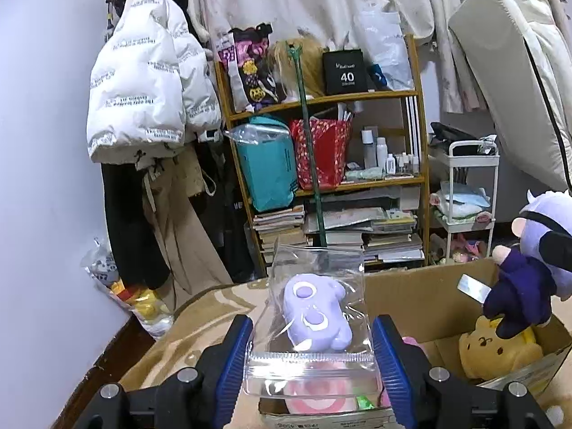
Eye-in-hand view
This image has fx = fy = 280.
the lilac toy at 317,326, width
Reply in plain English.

The span of the lilac toy at 317,326 from edge to edge is 25 millimeters.

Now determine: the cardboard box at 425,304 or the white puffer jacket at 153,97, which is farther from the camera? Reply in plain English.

Comparing how far the cardboard box at 425,304 and the white puffer jacket at 153,97 are from the camera, the farther is the white puffer jacket.

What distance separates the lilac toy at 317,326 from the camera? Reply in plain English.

The distance between the lens and the lilac toy at 317,326 is 114 millimeters.

